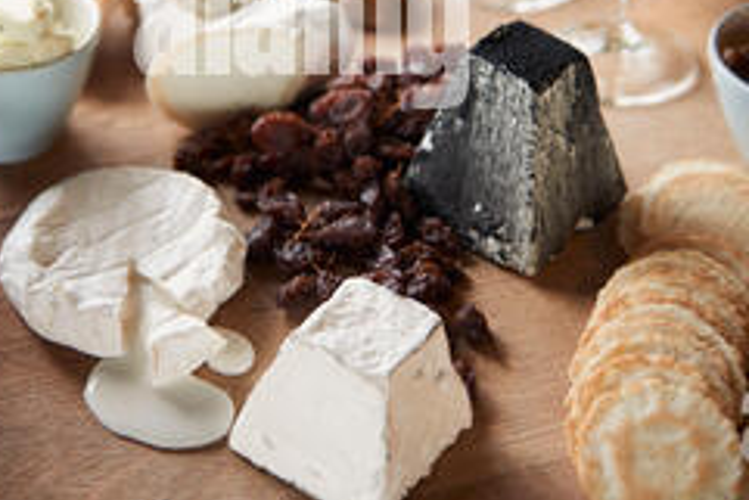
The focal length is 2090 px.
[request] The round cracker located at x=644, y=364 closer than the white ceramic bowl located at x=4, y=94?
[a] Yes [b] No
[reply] a
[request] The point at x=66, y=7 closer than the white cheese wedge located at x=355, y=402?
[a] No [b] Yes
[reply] a
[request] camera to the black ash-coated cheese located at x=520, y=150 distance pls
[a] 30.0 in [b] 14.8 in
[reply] a
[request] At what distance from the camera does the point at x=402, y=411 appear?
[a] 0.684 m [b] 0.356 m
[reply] a
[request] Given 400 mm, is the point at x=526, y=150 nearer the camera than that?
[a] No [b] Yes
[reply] a
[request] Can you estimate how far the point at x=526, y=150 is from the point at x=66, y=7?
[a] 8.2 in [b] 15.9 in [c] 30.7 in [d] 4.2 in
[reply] a
